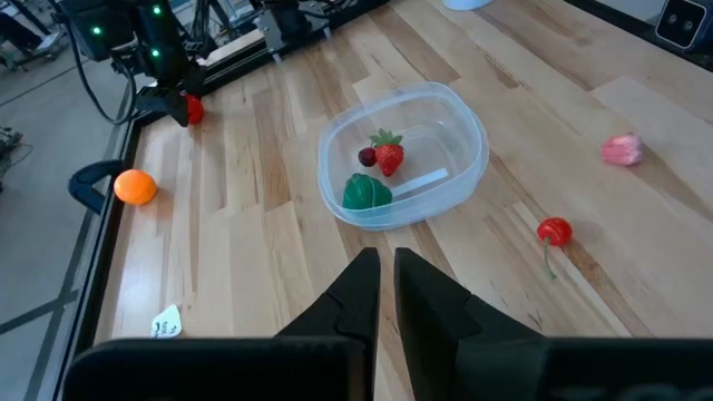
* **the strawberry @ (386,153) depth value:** 39cm
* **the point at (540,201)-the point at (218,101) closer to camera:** the point at (540,201)
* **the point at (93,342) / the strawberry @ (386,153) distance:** 39cm
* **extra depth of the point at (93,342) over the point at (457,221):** 6cm
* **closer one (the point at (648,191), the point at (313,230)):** the point at (648,191)
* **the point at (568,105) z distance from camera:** 38cm
